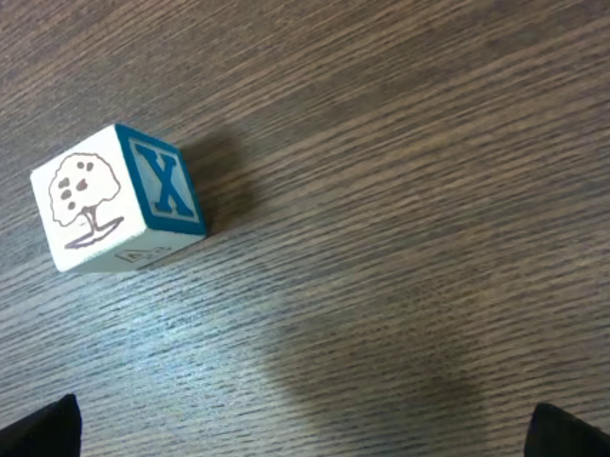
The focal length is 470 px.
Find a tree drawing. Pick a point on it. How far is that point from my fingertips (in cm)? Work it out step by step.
Where the fingertips would meet: pixel (303, 426), depth ≈ 9.5 cm
Tree drawing: pixel (85, 186), depth ≈ 11.8 cm
Forward = object depth - fingertip depth = 11.8 - 9.5 = 2.3 cm
Right of the fingertips ≈ -5.6 cm
Down from the fingertips ≈ -5.3 cm
Total distance = √(forward² + right² + down²) = √(2.3² + (-5.6)² + (-5.3)²) = 8.0 cm
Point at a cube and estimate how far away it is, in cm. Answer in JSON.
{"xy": [116, 199], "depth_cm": 11.6}
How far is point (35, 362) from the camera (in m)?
0.162
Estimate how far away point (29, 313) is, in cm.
16.4
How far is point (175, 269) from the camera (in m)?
0.145
